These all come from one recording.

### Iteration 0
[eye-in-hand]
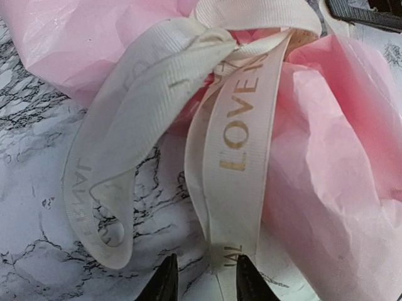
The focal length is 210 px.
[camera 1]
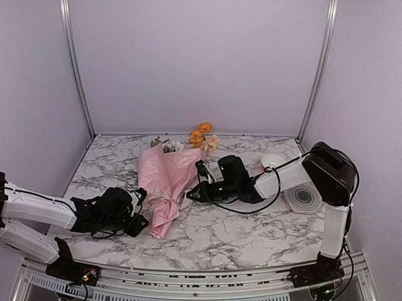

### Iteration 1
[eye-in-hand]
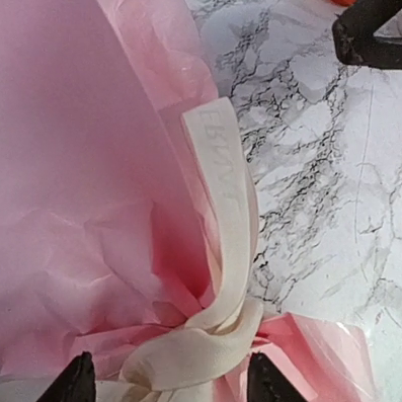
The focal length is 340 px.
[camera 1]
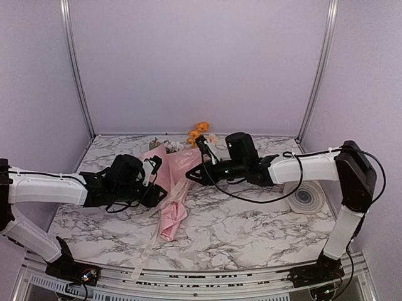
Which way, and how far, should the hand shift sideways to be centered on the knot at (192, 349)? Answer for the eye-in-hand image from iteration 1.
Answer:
Right 8 millimeters.
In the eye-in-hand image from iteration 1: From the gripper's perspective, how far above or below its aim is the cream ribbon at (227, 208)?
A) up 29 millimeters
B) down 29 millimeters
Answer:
A)
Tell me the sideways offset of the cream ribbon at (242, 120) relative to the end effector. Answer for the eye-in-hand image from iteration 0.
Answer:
Right 12 millimeters.
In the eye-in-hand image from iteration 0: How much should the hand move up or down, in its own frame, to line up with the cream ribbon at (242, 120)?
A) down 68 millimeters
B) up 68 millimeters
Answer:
B)
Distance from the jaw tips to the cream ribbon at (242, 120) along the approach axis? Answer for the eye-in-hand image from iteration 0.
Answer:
7 millimeters.
